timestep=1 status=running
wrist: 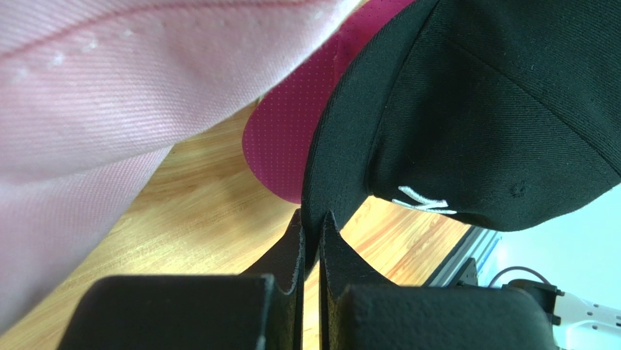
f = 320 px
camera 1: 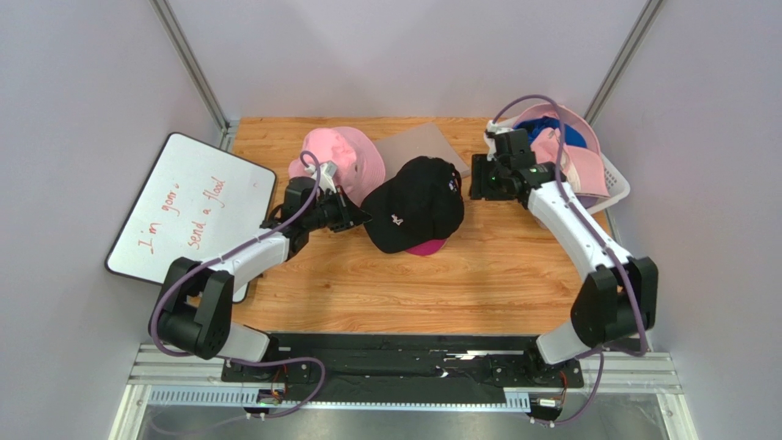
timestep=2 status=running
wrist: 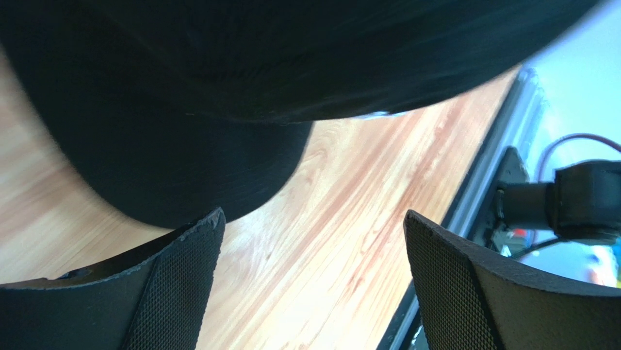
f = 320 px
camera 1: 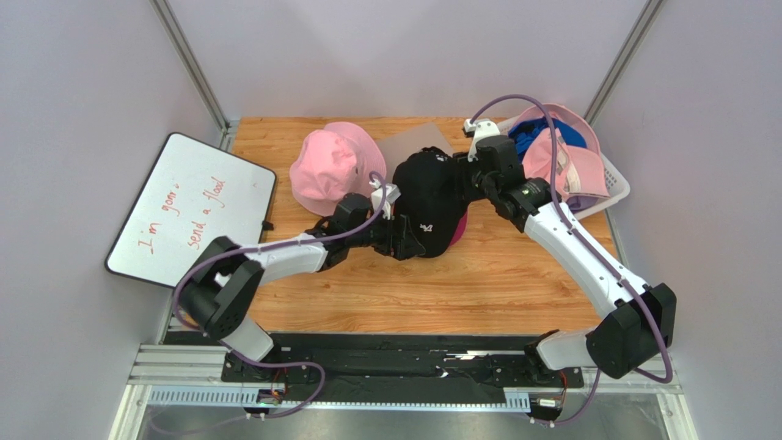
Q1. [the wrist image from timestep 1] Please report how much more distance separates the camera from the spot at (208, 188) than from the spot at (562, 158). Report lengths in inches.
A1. 3.2 inches.

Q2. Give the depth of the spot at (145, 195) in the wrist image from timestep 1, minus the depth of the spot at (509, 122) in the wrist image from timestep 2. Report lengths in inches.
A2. -11.3 inches.

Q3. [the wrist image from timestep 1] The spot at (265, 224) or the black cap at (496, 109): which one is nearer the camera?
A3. The black cap at (496, 109).

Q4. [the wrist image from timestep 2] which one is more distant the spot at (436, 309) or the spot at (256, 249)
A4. The spot at (256, 249).

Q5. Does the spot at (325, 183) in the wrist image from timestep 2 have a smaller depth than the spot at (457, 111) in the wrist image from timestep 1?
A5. No.

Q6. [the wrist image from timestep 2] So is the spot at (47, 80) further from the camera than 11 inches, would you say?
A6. No.

